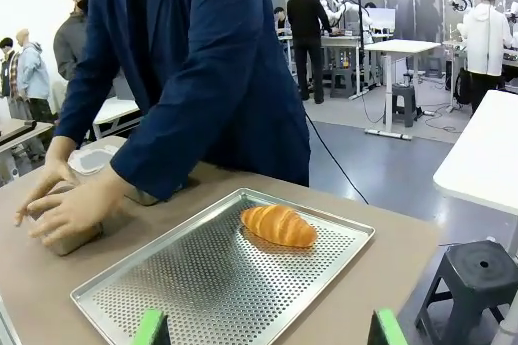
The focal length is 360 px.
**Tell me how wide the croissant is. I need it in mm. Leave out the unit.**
62

